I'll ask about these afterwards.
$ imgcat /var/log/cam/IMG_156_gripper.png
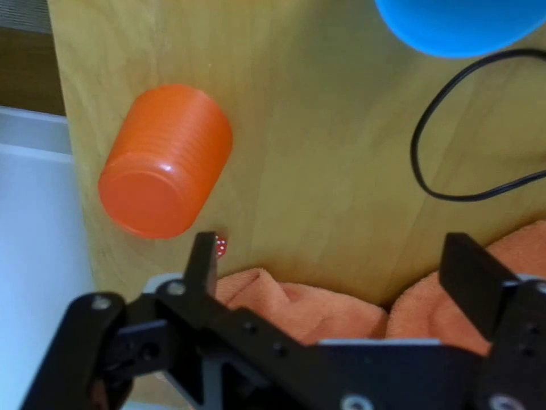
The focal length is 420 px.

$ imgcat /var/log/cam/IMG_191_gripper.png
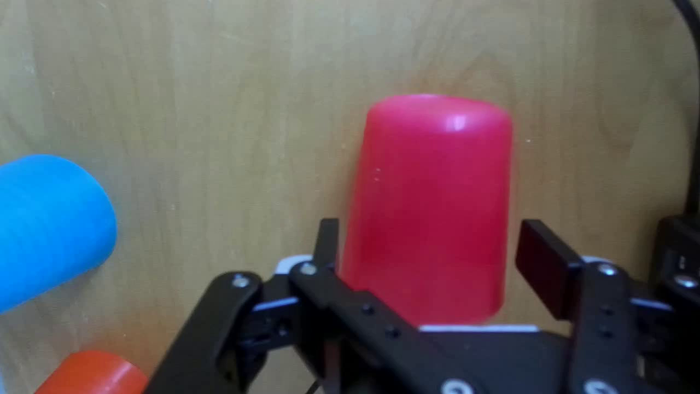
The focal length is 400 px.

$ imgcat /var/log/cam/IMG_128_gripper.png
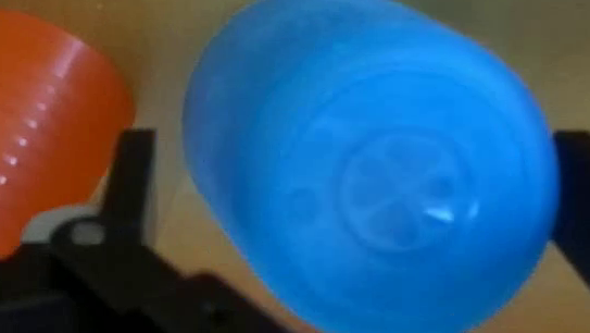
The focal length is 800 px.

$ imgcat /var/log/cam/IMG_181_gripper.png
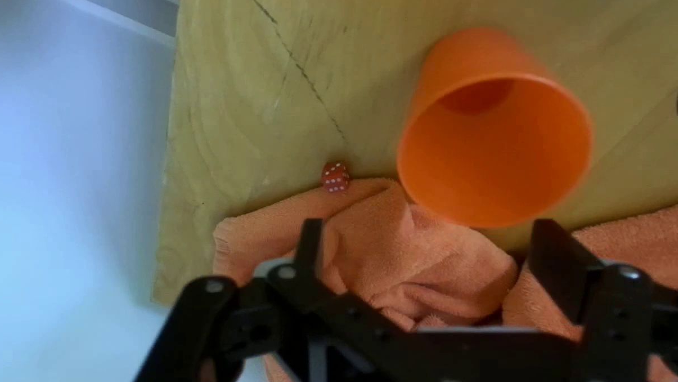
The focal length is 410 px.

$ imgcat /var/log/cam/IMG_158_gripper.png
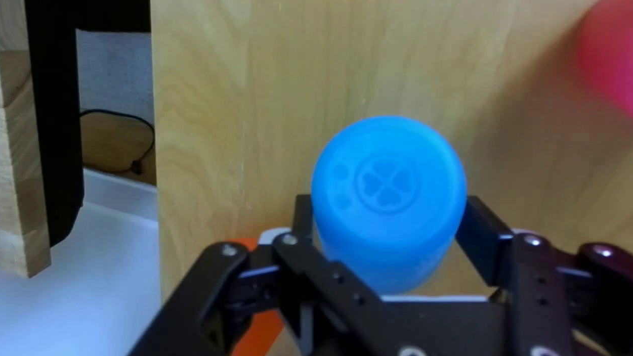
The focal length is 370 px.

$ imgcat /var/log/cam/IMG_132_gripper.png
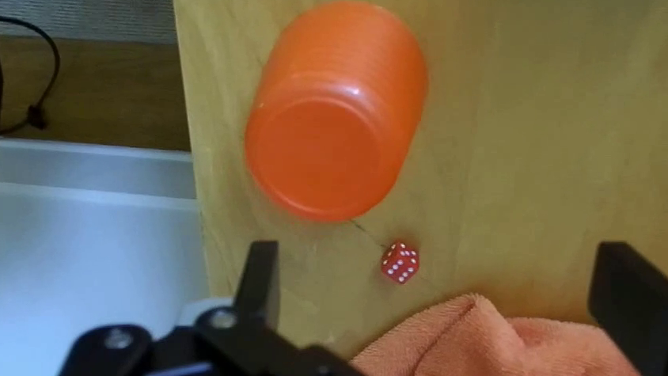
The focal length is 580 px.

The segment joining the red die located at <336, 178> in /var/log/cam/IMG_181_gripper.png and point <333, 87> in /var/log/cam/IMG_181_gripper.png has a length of 6 centimeters.
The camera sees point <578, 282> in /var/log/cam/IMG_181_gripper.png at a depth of 13 centimeters.
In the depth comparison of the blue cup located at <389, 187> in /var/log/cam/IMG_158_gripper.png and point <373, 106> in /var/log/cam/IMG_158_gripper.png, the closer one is the blue cup located at <389, 187> in /var/log/cam/IMG_158_gripper.png.
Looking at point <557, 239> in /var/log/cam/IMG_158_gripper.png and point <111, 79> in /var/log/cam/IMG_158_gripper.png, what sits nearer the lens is point <557, 239> in /var/log/cam/IMG_158_gripper.png.
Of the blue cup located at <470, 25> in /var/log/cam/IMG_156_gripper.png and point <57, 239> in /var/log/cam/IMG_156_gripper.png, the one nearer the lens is the blue cup located at <470, 25> in /var/log/cam/IMG_156_gripper.png.
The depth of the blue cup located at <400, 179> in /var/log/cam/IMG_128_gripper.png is 15 centimeters.
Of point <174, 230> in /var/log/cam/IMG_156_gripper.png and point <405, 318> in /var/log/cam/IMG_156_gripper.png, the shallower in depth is point <174, 230> in /var/log/cam/IMG_156_gripper.png.
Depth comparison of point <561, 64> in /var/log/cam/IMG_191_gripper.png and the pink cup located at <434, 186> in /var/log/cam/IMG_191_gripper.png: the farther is point <561, 64> in /var/log/cam/IMG_191_gripper.png.
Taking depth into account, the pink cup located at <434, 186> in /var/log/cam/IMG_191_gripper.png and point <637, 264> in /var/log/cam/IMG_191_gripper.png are 15 centimeters apart.
